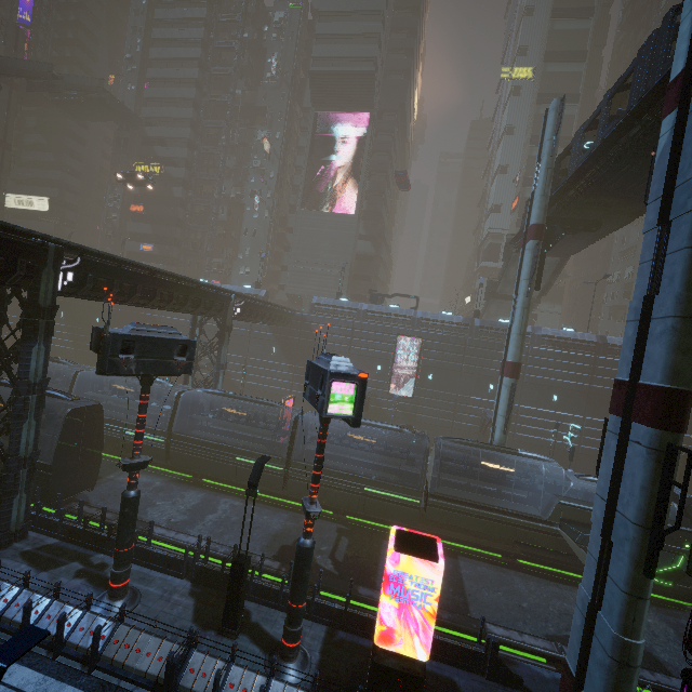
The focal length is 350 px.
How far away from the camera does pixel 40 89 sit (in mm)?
43781

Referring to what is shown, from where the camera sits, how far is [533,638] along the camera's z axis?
13578 mm

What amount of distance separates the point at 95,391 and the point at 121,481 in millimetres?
6816

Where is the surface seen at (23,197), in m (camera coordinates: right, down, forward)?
(-56.03, -25.81, 60.06)

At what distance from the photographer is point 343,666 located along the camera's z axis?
10852 millimetres

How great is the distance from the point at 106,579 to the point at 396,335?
98.6ft

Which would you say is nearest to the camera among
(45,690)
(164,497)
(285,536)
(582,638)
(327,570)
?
(45,690)

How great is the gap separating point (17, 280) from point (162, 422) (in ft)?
44.9

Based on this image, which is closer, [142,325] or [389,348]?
[142,325]

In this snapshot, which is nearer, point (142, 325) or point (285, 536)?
point (142, 325)

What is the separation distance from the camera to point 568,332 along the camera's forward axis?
1369 inches

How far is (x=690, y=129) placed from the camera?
9195 mm

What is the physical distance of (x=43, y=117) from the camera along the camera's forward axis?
6022 centimetres

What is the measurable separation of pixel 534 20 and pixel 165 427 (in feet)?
244

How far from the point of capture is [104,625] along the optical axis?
9.75m

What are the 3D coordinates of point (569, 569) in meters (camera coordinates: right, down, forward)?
(12.36, 12.36, 19.16)

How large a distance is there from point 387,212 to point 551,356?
1471 inches

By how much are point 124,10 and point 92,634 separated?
95.5m

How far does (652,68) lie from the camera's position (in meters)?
13.9

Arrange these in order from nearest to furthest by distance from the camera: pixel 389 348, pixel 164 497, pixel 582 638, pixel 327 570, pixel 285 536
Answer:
pixel 582 638
pixel 327 570
pixel 285 536
pixel 164 497
pixel 389 348

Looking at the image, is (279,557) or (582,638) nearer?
(582,638)

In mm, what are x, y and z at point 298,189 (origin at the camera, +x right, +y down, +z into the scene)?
(-7400, -24582, 54438)

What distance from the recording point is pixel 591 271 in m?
63.0
